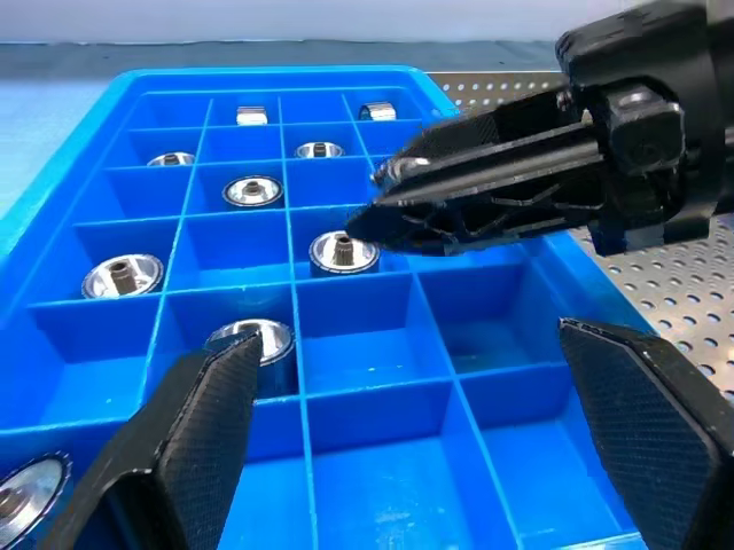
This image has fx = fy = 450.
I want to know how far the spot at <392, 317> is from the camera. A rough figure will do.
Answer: 0.21 meters
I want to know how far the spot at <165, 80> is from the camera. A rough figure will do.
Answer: 0.32 meters
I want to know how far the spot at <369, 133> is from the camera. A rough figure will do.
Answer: 0.32 meters
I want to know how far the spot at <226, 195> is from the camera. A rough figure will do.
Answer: 0.25 meters
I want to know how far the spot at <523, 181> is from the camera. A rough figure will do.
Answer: 0.11 meters
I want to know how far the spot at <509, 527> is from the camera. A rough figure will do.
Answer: 0.12 meters
